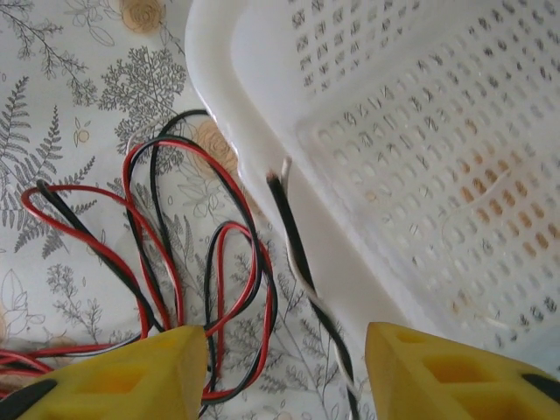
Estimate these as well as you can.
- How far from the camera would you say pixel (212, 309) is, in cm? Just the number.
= 21.1
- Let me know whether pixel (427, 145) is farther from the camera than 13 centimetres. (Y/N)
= Y
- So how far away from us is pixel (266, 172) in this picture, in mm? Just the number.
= 109
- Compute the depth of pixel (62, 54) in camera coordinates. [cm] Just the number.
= 22.4
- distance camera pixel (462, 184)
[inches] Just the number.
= 8.2
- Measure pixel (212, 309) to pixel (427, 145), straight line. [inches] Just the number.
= 6.6
